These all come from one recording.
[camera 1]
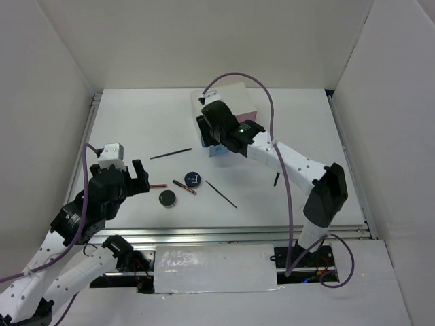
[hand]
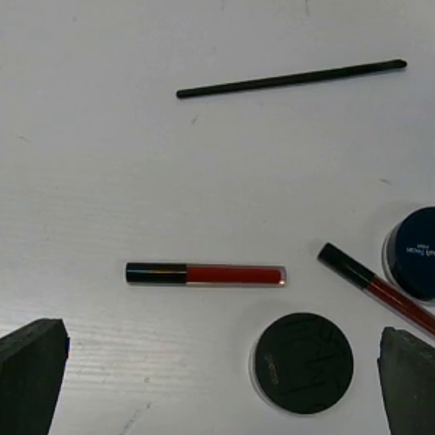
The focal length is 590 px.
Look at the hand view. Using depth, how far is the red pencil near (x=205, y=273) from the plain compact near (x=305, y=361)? 8.6 cm
